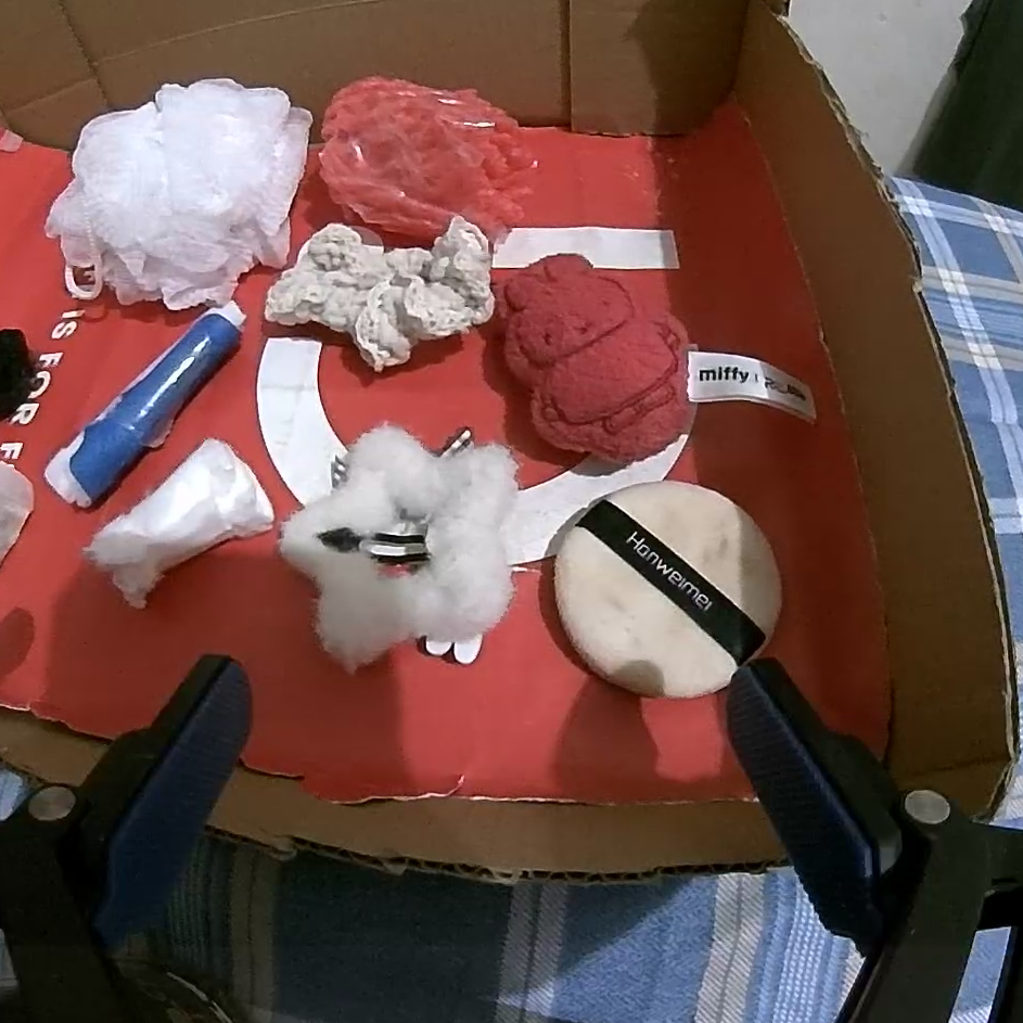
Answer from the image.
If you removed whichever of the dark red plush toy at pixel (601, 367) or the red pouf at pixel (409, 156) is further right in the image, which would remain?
The red pouf
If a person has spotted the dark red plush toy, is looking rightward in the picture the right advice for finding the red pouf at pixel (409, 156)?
No
